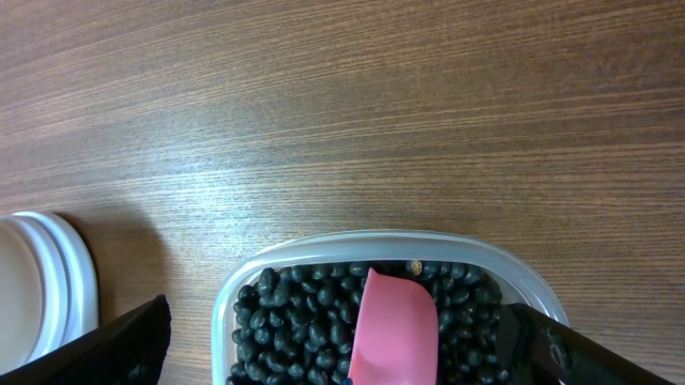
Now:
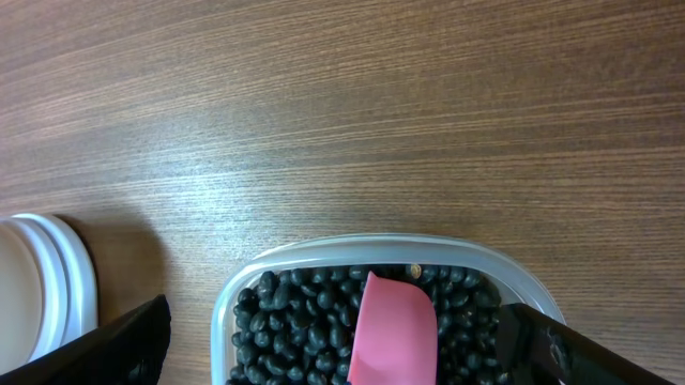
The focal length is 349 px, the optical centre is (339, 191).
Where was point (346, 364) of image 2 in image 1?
[346, 360]
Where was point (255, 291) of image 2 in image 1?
[255, 288]
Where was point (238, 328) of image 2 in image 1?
[238, 325]
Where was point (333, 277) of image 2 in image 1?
[333, 274]
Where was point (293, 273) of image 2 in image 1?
[293, 269]
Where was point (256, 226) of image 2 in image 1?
[256, 223]
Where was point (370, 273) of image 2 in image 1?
[371, 270]
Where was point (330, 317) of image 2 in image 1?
[330, 313]
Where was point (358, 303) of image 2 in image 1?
[358, 299]
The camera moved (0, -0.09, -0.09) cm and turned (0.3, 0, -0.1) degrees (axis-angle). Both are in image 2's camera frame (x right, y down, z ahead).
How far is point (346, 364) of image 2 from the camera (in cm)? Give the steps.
Same point in image 1: (346, 360)
Lens distortion: small
Without the rotation = (346, 360) rotated by (-0.3, 0, 0.1) degrees = (346, 362)
Shift in y = 362 - 364 = -2 px, too small to triangulate
Estimated depth ≈ 16.1 cm
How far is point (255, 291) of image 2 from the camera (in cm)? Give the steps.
Same point in image 1: (255, 288)
Lens distortion: small
Without the rotation = (255, 288) rotated by (-0.3, 0, 0.1) degrees = (255, 290)
Shift in y = 290 - 291 = -1 px, too small to triangulate
Estimated depth ≈ 17.5 cm
